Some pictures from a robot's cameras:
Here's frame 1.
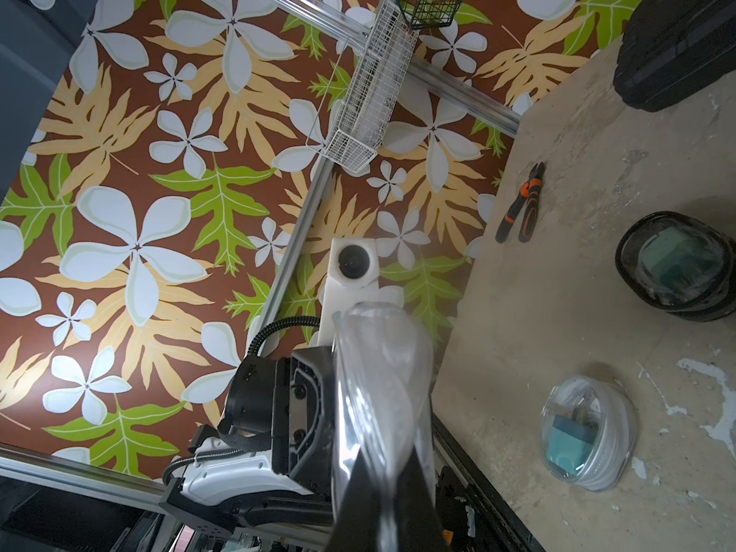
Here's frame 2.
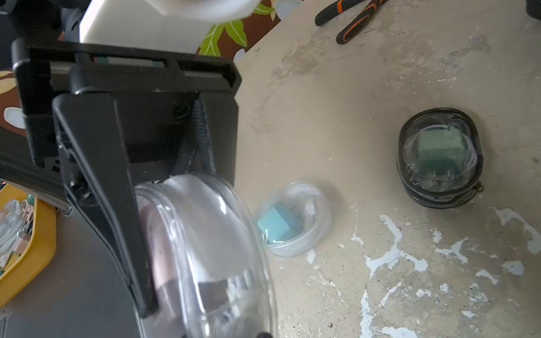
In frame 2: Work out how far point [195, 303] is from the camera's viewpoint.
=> 8 cm
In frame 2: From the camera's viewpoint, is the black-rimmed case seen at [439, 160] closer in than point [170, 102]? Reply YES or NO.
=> NO
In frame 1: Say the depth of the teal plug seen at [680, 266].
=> 26 cm
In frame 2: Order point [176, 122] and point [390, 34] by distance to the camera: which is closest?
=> point [176, 122]
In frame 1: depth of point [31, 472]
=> 61 cm
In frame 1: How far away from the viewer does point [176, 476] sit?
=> 37 cm
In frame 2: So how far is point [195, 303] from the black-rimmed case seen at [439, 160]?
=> 34 cm
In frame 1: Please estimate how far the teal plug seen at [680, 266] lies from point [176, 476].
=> 56 cm
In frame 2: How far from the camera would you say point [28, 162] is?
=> 33 cm
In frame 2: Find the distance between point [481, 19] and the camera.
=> 46 cm
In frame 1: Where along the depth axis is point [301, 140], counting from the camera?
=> 72 cm
